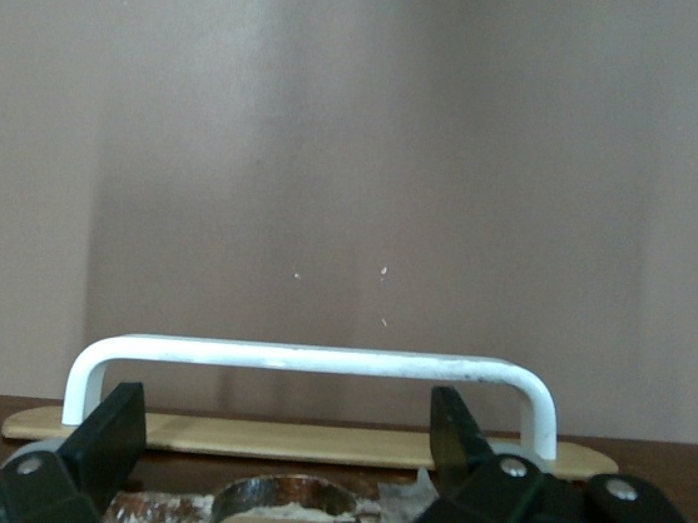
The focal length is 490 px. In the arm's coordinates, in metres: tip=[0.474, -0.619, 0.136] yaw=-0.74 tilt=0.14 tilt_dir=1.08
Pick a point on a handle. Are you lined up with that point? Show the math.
Handle: pixel (301, 358)
Going straight down, the gripper lands at: (311, 336)
Error right in the image ≈ 0.005 m, ignoring height (the point only appears left of the landing spot because of the viewpoint)
Error up in the image ≈ 0.018 m, ignoring height (the point only appears below the landing spot because of the viewpoint)
Image right, in the arm's axes = (cos(yaw), sin(yaw)) = (cos(-0.74), sin(-0.74)) = (0.738, -0.674)
Image up, in the arm's axes = (-sin(yaw), cos(yaw)) = (0.674, 0.738)
Move = error right × image right + error up × image up = 0.005 × (0.738, -0.674) + 0.018 × (0.674, 0.738) = (0.016, 0.010) m
New position = tip + move = (0.474, -0.619) + (0.016, 0.010) = (0.490, -0.609) m
Distance to move = √(0.016² + 0.010²) = 0.019 m
Lined up (within 0.02 m)? 0.019 < 0.02, so yes
